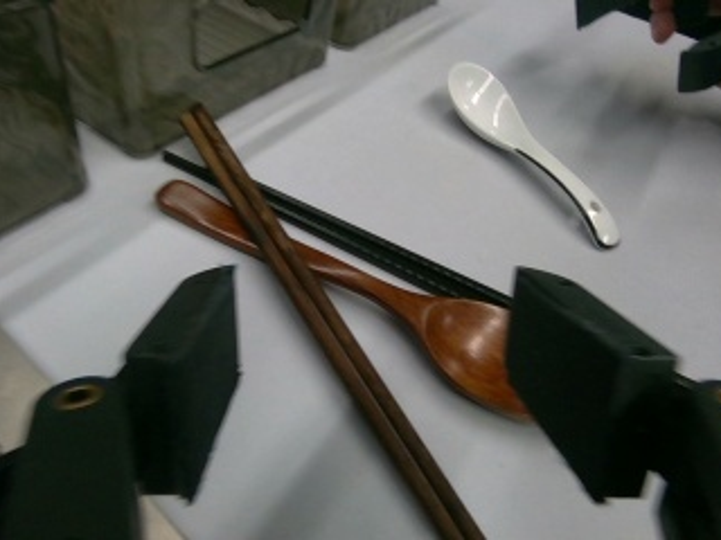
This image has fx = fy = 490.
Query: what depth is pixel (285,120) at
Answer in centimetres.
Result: Close to 25.8 cm.
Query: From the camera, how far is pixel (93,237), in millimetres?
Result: It's about 182 mm away.
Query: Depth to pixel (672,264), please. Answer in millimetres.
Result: About 251 mm from the camera.
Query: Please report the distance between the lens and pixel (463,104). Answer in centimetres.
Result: Looks like 27.8 cm.
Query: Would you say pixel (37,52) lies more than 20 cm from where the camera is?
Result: no
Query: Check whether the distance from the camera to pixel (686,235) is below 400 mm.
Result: yes
